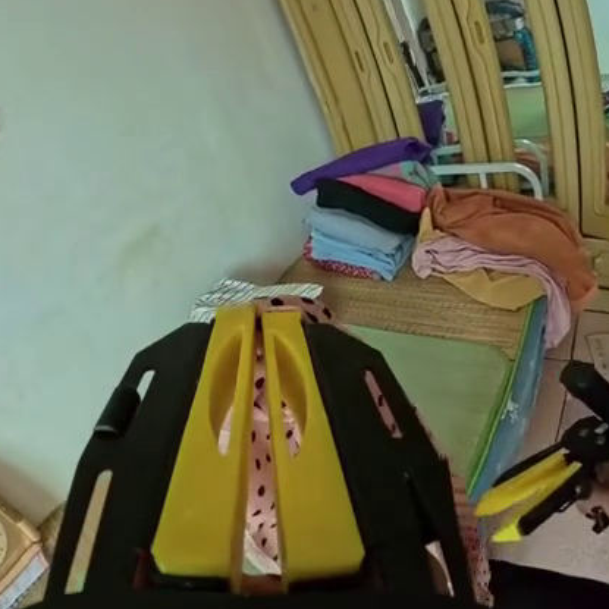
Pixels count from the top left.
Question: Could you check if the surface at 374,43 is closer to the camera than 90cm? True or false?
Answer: false

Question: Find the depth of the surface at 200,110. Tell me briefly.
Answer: Estimated at 178cm.

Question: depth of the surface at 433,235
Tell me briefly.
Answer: Depth: 172cm.

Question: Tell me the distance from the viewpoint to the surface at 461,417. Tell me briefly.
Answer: The camera is 123cm from the surface at 461,417.

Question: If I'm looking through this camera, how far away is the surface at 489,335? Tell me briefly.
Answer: 147cm, roughly.

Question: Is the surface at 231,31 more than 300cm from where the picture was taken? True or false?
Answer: false

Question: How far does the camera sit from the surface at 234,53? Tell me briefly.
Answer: Roughly 190cm from the viewpoint.

